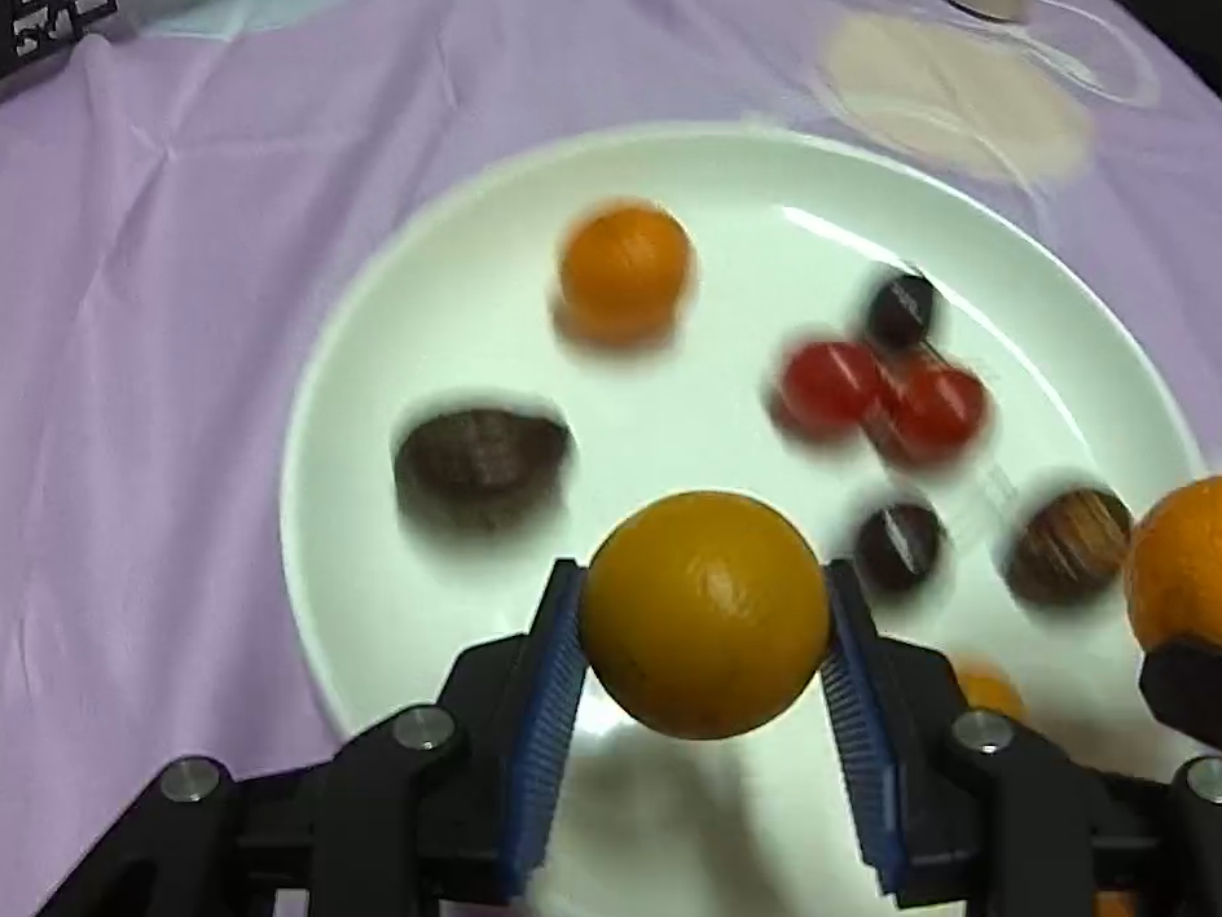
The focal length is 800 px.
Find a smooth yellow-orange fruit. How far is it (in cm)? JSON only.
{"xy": [707, 614], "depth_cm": 9.9}
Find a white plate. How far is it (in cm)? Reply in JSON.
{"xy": [390, 333], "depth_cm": 20.7}
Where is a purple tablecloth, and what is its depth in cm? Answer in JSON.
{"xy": [53, 398], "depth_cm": 20.1}
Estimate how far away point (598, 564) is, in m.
0.108
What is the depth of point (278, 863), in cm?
6.0
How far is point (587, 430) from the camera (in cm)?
22.2
